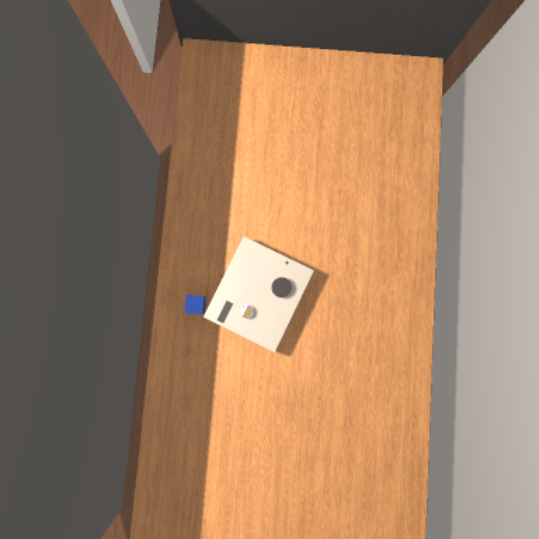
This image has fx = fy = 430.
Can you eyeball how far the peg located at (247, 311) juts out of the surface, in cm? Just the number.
0.9

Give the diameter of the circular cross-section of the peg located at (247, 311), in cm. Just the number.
3.0

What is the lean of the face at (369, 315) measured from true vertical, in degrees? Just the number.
90

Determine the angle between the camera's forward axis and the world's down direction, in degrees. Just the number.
7

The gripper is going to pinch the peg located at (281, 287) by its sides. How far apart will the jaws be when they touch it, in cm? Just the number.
4.6

